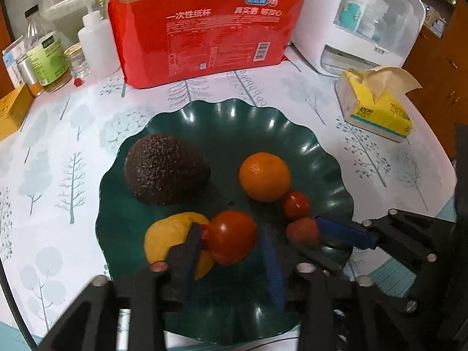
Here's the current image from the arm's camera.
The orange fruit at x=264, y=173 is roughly 4.3 centimetres across.
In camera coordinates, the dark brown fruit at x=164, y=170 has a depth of 14.2 centimetres.
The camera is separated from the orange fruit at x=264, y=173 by 16.5 centimetres.
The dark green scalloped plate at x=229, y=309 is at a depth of 13.7 centimetres.
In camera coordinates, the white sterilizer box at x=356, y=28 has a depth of 26.1 centimetres.
